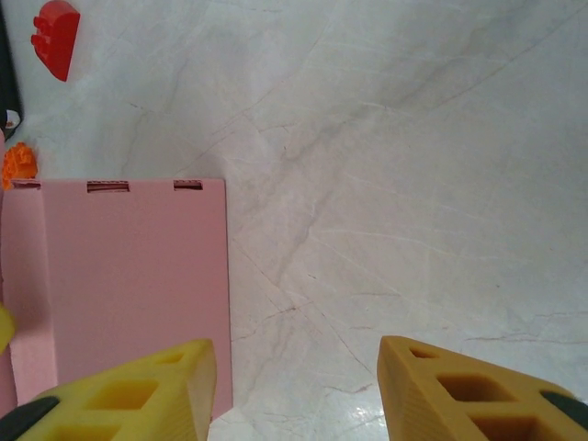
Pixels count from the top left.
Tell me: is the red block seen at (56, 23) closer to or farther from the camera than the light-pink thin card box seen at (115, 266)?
Farther
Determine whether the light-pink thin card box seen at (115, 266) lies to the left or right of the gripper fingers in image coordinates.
Left
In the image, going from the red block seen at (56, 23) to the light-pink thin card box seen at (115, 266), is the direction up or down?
Down
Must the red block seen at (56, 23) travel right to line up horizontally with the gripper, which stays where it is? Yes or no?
Yes
